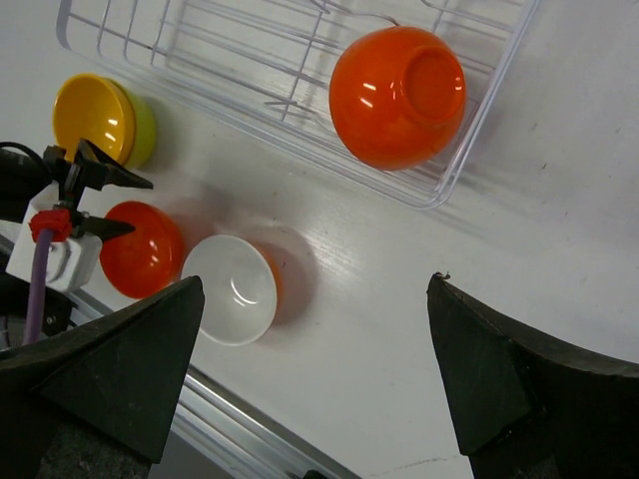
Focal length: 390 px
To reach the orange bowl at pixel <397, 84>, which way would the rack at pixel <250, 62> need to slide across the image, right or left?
right
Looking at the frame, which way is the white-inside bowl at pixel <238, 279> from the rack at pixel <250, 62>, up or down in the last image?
down
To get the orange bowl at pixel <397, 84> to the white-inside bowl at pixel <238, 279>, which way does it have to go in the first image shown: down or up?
down
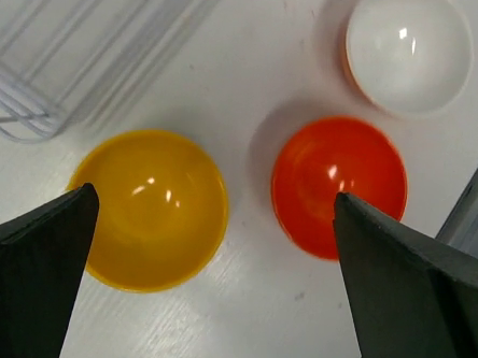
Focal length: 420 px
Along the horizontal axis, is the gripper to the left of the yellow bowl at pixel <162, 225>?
no
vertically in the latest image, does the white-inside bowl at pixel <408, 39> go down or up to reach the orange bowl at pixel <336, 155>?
down
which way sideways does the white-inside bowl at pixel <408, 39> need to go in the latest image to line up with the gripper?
left
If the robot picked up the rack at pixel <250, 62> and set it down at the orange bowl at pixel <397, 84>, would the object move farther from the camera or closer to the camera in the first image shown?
closer
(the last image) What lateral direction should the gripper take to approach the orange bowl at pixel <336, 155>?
right
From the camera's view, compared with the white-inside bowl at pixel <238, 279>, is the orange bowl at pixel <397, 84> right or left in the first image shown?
right
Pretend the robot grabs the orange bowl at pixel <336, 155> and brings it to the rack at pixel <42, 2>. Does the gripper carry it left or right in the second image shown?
left
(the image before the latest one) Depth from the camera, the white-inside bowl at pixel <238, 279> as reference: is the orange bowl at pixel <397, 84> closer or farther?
closer
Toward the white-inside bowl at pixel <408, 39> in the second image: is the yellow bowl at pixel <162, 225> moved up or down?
up
